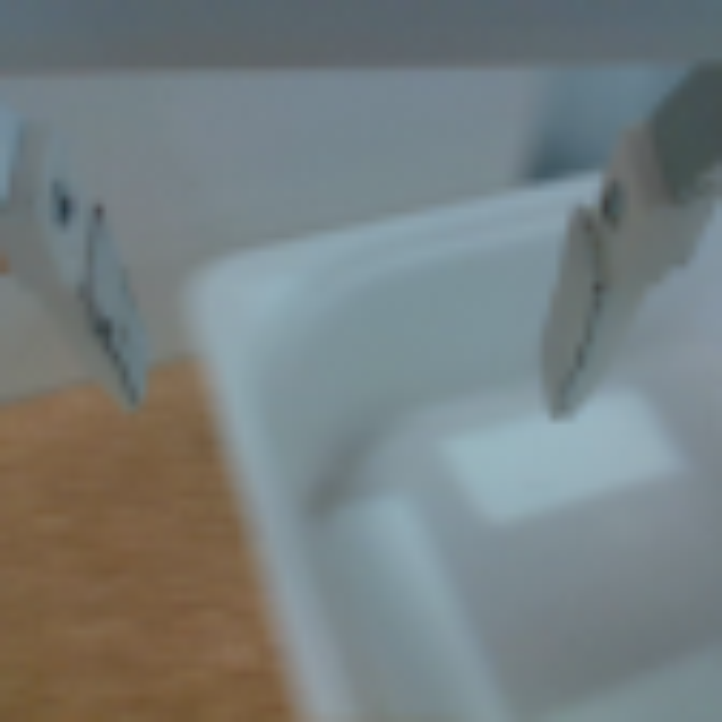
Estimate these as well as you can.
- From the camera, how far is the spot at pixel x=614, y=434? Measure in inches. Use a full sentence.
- The spot at pixel x=614, y=434 appears at a camera distance of 16.0 in.
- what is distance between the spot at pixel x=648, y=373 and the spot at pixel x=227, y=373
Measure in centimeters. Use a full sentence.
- The direct distance between the spot at pixel x=648, y=373 and the spot at pixel x=227, y=373 works out to 21.4 cm.
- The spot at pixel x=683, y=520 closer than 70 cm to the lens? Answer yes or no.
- Yes
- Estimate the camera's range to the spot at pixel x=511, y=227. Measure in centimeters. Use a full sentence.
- The distance between the lens and the spot at pixel x=511, y=227 is 35.4 cm.
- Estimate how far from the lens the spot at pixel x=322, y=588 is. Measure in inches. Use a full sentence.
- The distance from the camera to the spot at pixel x=322, y=588 is 10.9 in.
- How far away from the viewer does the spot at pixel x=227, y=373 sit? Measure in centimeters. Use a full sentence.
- Seen from the camera, the spot at pixel x=227, y=373 lies at a depth of 31.7 cm.
